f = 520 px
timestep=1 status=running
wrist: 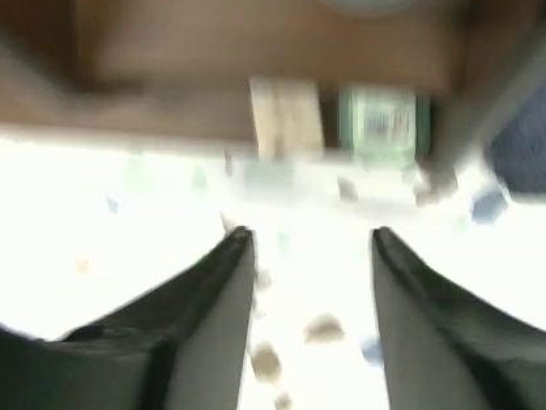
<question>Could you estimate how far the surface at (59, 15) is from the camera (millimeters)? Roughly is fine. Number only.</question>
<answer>116</answer>
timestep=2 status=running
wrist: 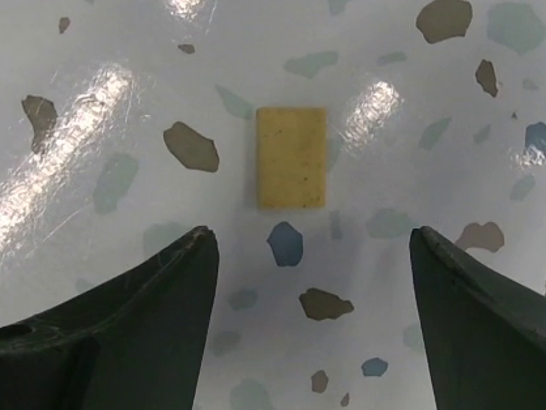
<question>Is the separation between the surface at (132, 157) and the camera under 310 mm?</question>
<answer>yes</answer>
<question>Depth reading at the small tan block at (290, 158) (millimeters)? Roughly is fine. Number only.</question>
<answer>163</answer>
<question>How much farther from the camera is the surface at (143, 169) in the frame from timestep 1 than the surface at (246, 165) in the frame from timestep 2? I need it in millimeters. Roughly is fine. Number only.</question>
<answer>48</answer>
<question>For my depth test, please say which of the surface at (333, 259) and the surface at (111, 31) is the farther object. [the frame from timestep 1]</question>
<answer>surface at (333, 259)</answer>
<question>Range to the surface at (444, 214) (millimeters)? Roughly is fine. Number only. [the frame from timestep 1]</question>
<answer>208</answer>
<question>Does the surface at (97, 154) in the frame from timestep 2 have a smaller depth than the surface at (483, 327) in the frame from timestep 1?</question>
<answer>no</answer>
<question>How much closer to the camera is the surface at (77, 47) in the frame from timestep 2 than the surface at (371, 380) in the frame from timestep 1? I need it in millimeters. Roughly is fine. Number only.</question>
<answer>66</answer>
